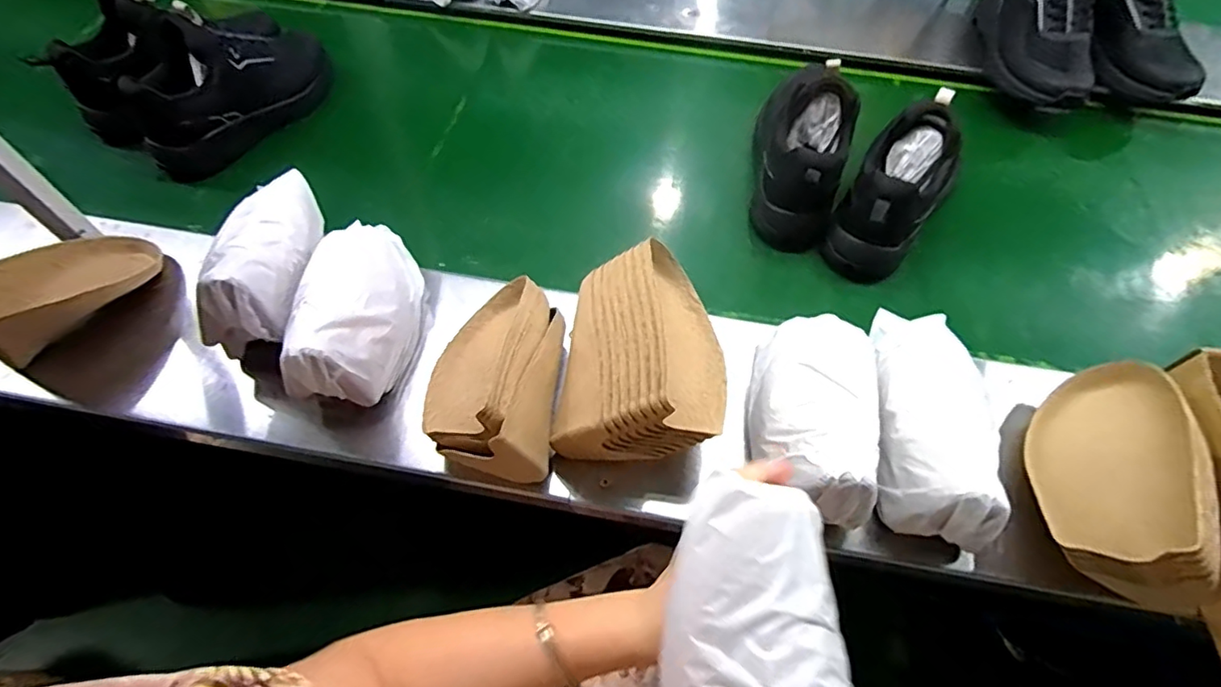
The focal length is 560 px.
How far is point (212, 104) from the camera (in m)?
0.741
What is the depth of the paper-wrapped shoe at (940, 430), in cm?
51.1
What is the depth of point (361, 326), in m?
0.515
